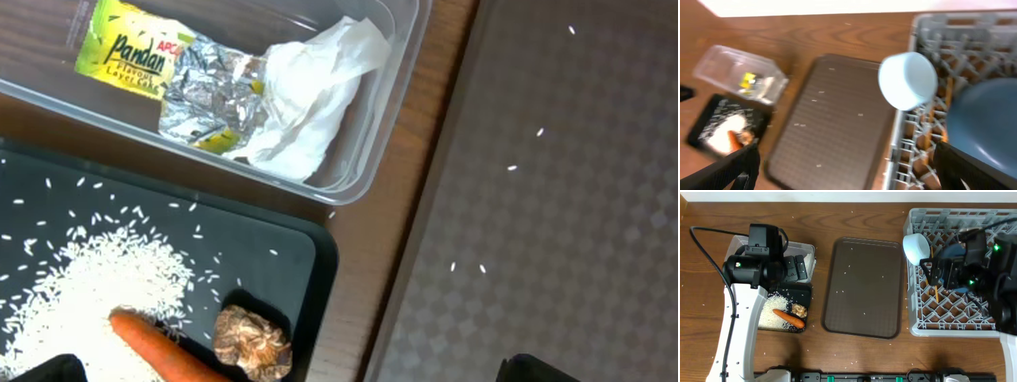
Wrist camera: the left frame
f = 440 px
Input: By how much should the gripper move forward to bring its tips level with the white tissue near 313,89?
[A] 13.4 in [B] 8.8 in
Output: B
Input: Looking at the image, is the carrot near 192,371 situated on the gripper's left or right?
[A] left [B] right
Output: A
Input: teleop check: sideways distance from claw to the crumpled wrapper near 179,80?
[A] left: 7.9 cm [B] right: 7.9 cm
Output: A
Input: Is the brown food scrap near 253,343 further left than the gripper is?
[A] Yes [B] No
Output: A
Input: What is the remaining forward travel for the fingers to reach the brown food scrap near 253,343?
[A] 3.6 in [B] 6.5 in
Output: B
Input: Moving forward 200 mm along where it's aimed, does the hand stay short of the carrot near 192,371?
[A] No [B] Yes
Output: A
